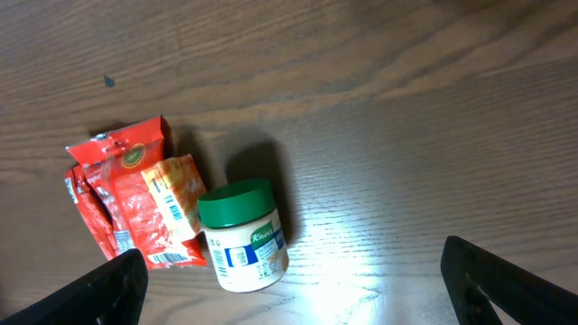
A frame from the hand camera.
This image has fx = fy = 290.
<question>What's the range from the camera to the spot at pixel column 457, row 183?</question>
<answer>It's about 241 millimeters away.</answer>
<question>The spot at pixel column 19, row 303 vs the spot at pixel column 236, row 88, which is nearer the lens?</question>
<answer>The spot at pixel column 236, row 88 is nearer the lens.</answer>
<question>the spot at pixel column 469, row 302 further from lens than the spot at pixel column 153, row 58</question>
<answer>no</answer>
